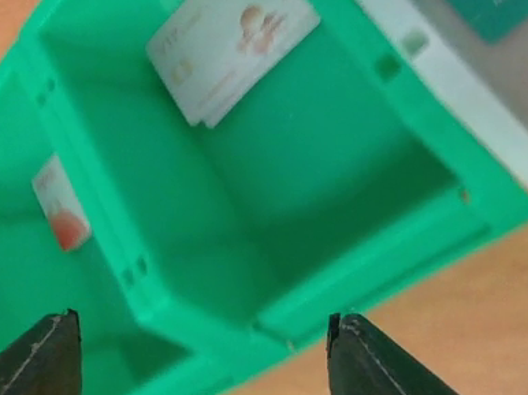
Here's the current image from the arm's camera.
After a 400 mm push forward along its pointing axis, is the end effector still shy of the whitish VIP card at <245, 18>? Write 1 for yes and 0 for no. 0
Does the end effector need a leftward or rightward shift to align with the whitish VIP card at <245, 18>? For the whitish VIP card at <245, 18>, it's right.
